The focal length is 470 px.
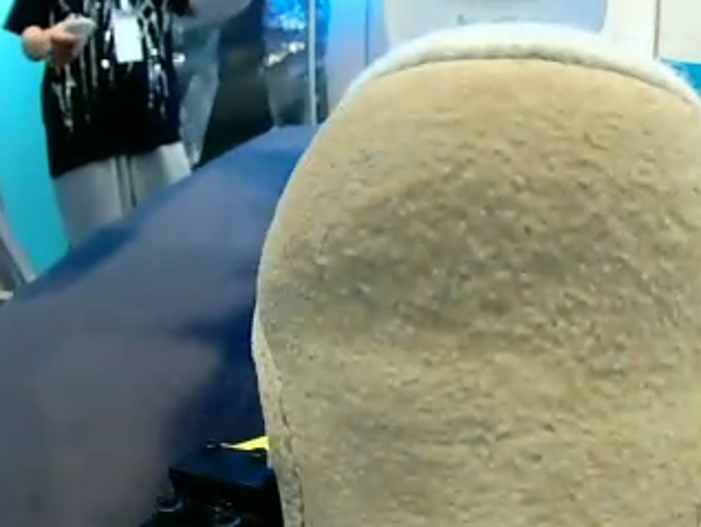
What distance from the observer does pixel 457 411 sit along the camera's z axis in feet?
0.166

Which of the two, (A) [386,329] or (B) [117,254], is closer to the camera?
(A) [386,329]

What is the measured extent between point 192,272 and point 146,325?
0.068 m

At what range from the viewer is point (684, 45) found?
1563mm

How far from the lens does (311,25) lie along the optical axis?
76.61 inches

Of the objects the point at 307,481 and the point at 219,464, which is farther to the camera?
the point at 219,464

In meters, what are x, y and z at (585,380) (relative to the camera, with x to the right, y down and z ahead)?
(0.026, 0.014, 0.047)

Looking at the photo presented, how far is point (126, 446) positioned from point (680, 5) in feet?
7.861

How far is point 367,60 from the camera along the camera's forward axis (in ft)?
6.530

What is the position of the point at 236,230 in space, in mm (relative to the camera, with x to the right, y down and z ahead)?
(-98, -27, 390)

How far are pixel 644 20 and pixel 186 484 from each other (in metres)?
2.281

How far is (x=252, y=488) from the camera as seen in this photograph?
0.245ft

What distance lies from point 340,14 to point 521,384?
2.184 metres

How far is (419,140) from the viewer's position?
0.171 ft

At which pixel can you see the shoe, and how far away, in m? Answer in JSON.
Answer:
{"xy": [505, 349], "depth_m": 0.050}

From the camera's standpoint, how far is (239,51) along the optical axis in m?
2.110

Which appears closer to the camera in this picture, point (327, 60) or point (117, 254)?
point (117, 254)

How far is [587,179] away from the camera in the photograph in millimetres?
46
